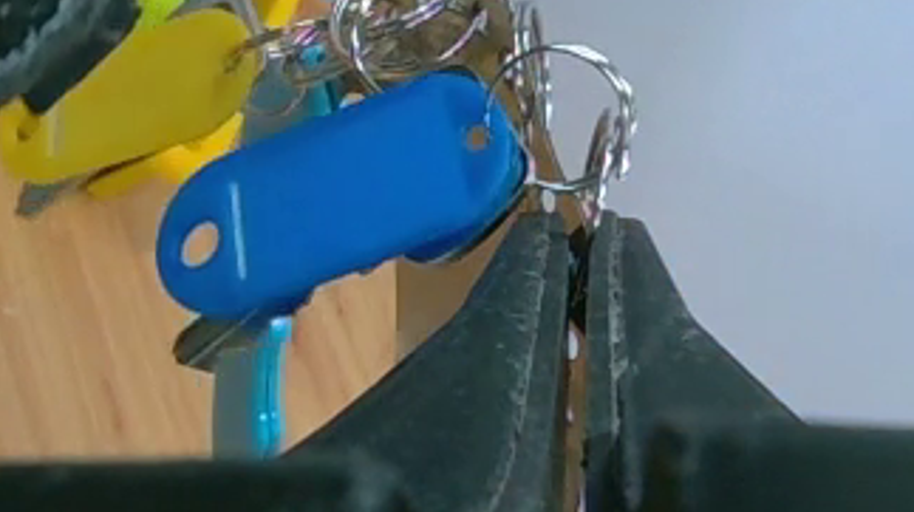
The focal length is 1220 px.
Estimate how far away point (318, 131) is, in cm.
15.3
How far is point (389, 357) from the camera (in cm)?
67.0
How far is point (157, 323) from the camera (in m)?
0.54
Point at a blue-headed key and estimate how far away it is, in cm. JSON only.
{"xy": [380, 185], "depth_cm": 14.8}
